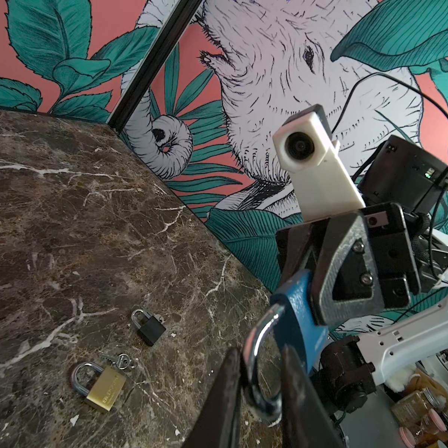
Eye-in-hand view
<question>If the brass padlock at (104, 385) slid sideways at a constant speed, which way, left or right, would get it out of the photo later?</question>
<answer>right</answer>
<question>Shove the silver shackle at (251, 349) toward the black padlock at (149, 327): does it go left or right in this picture?</question>
<answer>left</answer>
<question>If the image is given a quarter turn clockwise, would the black padlock at (149, 327) end up above or below the silver shackle at (251, 349)?</question>
<answer>above</answer>
